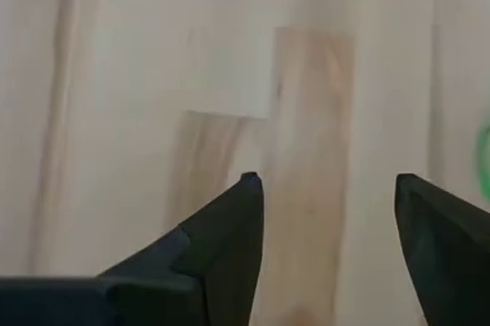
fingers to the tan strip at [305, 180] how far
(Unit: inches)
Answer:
3.9 in.
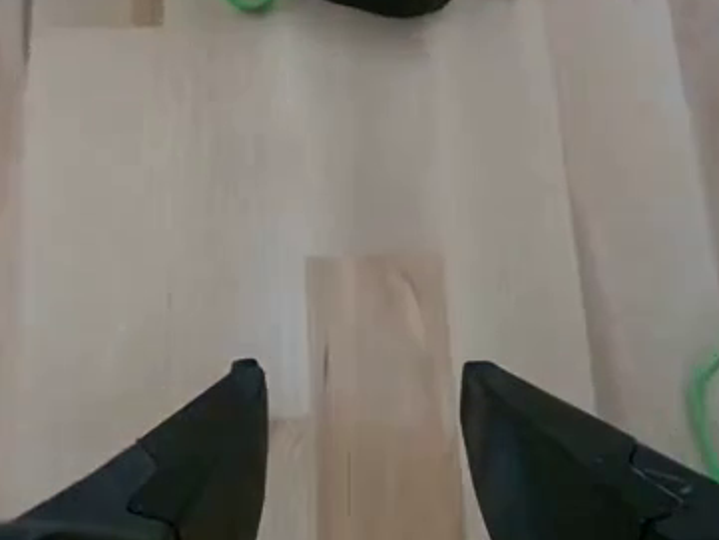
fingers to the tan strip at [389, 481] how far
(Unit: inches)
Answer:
3.5 in.
